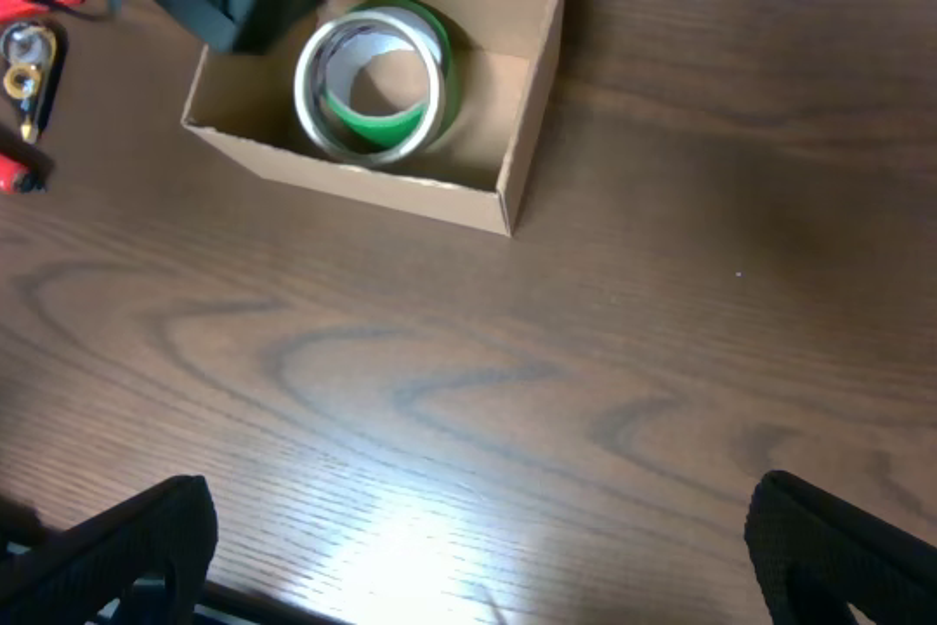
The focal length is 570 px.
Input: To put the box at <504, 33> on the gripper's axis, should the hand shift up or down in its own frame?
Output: Go up.
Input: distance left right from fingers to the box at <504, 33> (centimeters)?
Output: My estimate is 1.6 centimeters to the right.
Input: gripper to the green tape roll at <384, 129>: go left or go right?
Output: Left for the green tape roll at <384, 129>.
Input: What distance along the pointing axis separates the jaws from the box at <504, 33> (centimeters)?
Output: Around 35.8 centimeters to go.
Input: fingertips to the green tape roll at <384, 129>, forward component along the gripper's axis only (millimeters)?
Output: 309 millimeters more.
